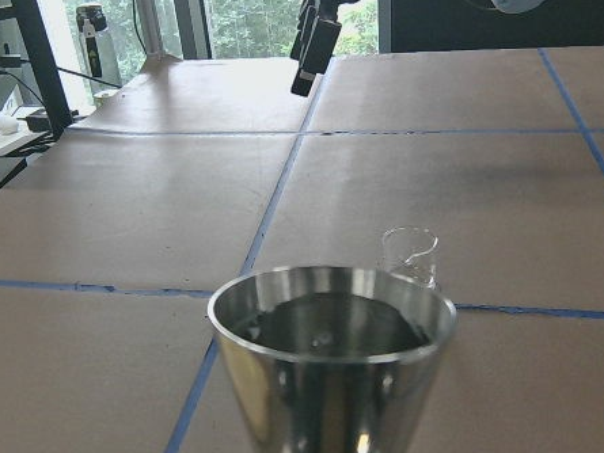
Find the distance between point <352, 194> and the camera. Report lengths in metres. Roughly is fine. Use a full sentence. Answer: The picture puts point <352, 194> at a depth of 0.78 metres.
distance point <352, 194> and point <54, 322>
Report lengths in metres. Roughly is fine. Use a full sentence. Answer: The real-world distance between point <352, 194> and point <54, 322> is approximately 0.37 metres.
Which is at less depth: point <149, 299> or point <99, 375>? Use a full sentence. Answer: Depth-wise, of point <149, 299> and point <99, 375>, the nearer is point <99, 375>.
